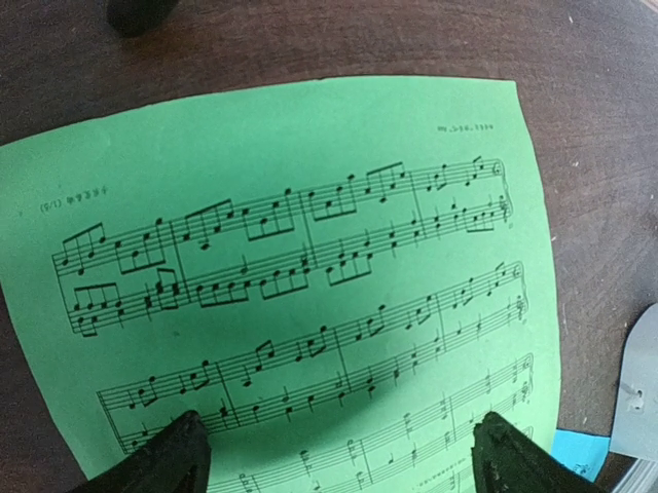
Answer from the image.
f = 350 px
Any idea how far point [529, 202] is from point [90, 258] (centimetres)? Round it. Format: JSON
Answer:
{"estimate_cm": 17}
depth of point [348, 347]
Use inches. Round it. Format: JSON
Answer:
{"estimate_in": 4}
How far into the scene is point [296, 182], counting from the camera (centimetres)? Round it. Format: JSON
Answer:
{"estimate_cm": 10}
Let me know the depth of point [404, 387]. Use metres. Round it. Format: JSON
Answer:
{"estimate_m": 0.12}
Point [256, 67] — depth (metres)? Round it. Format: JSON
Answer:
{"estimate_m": 0.10}
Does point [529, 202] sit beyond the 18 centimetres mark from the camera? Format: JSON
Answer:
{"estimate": false}
